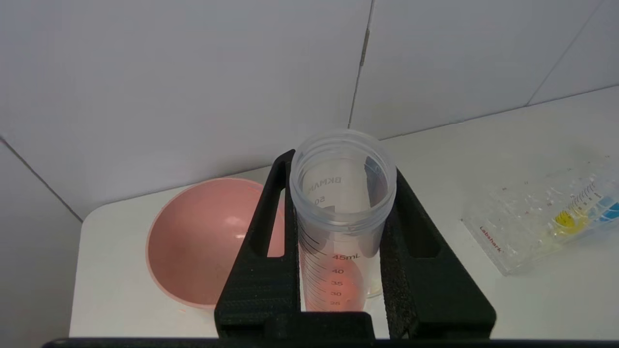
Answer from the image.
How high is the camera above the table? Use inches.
14.8 inches.

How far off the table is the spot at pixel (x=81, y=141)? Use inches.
4.8 inches.

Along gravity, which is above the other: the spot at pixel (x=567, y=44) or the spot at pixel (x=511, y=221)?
The spot at pixel (x=567, y=44).

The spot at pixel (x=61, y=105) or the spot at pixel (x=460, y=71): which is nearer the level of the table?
The spot at pixel (x=460, y=71).

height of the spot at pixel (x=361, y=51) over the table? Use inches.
6.6 inches.

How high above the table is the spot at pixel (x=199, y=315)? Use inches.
0.0 inches.

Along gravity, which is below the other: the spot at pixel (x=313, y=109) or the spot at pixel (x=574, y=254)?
The spot at pixel (x=574, y=254).

